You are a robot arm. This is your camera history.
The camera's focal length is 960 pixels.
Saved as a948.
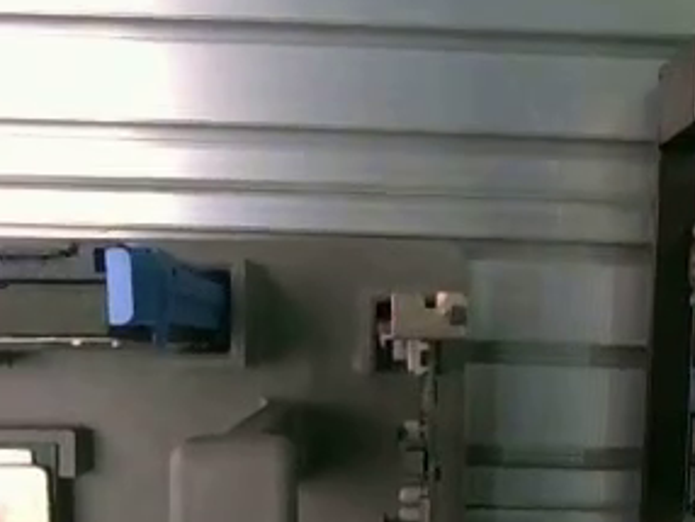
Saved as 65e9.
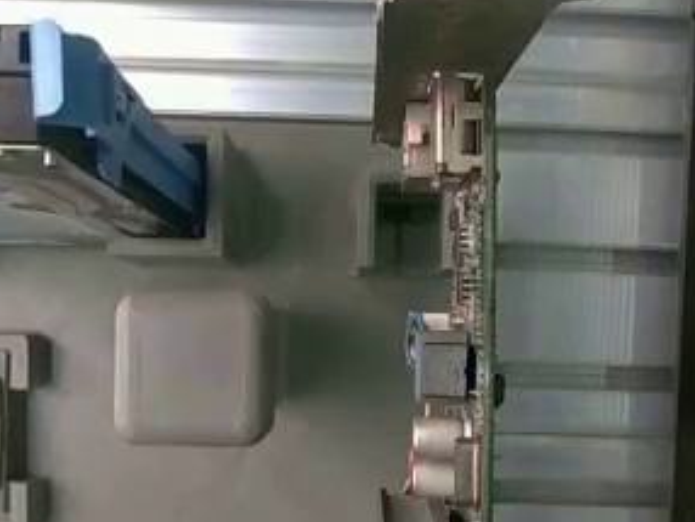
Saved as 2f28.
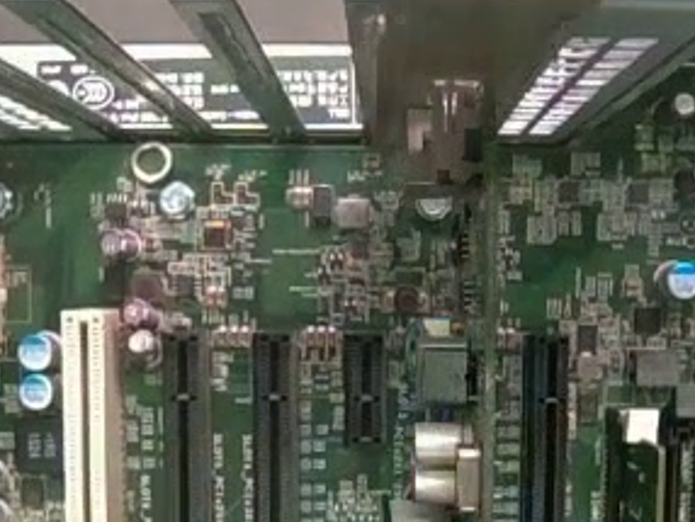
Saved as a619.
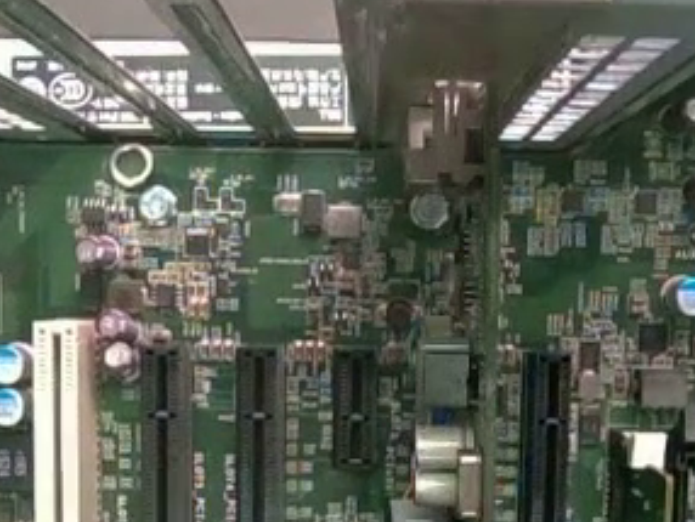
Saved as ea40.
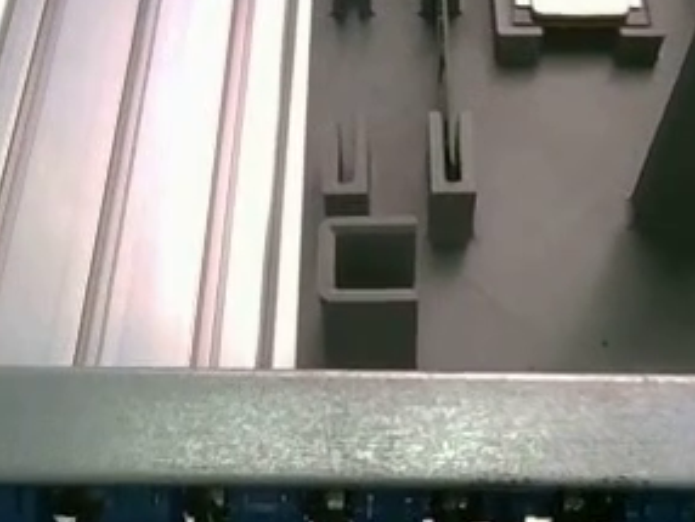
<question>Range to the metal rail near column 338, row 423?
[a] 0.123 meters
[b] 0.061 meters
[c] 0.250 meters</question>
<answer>a</answer>
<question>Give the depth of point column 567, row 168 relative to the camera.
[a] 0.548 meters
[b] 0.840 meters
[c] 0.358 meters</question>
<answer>c</answer>
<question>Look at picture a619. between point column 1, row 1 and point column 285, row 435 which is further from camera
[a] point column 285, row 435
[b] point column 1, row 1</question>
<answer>a</answer>
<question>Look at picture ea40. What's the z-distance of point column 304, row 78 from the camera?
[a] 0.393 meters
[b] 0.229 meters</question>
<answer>a</answer>
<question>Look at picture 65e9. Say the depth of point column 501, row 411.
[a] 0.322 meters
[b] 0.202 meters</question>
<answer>a</answer>
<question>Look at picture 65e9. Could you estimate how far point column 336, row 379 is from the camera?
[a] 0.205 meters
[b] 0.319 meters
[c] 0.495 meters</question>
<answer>b</answer>
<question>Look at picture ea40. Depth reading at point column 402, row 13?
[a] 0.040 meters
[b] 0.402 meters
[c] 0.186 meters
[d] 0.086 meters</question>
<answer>b</answer>
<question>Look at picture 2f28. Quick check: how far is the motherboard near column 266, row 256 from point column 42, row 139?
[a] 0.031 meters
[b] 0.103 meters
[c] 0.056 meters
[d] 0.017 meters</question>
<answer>c</answer>
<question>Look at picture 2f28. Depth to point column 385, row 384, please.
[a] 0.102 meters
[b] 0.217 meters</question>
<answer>b</answer>
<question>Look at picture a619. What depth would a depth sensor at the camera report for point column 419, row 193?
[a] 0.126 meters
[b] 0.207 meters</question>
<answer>b</answer>
